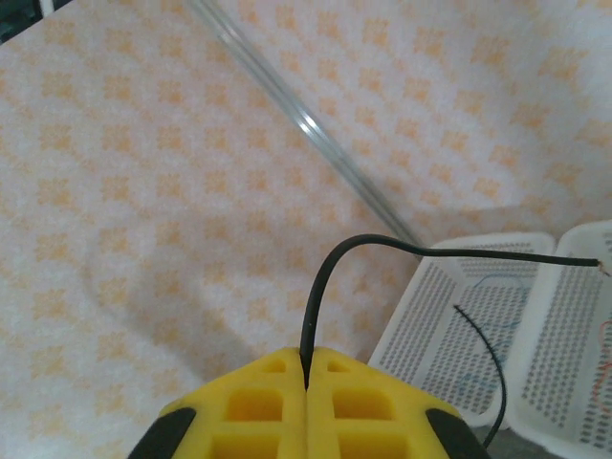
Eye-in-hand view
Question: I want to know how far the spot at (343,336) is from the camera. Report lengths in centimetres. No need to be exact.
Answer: 91 centimetres

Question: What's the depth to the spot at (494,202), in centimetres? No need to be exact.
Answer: 76 centimetres

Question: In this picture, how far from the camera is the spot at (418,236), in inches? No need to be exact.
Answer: 40 inches

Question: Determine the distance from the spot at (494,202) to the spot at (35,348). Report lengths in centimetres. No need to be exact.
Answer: 87 centimetres

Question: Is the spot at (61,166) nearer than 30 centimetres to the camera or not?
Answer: nope

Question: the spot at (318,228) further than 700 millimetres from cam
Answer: yep

